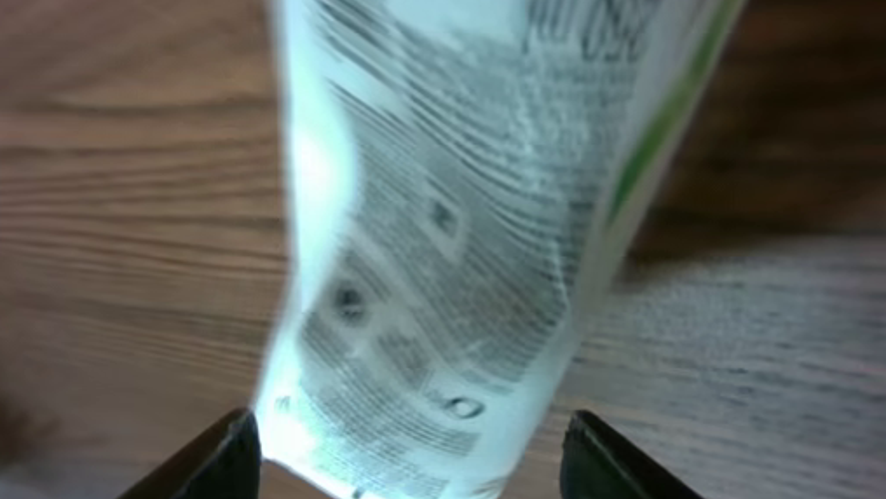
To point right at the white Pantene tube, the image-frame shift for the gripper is up.
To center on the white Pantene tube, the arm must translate right.
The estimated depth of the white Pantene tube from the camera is 8.8 centimeters.
